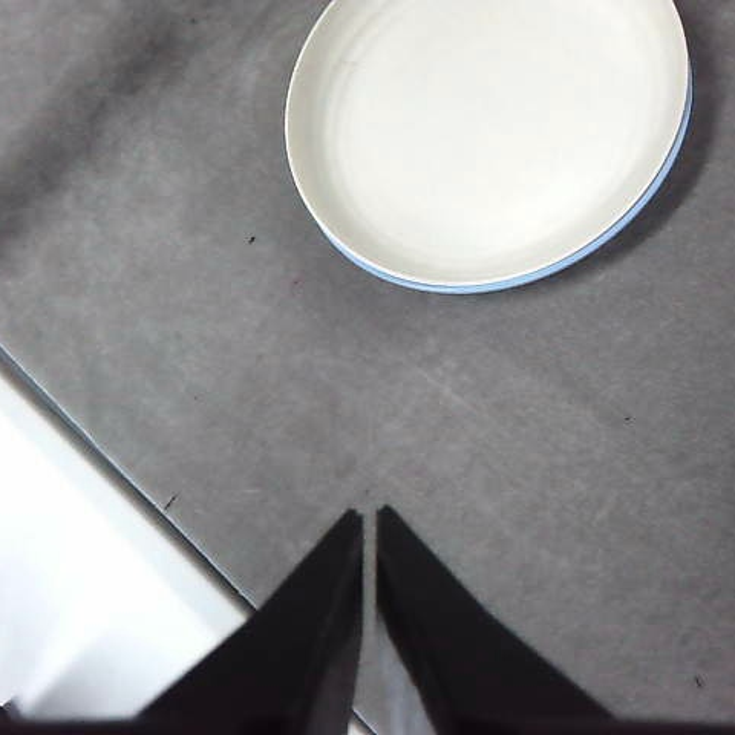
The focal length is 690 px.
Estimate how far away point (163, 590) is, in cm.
36.3
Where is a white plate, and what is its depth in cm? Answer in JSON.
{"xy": [486, 132], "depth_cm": 36.8}
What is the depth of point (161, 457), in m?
0.389
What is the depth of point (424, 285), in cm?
34.2
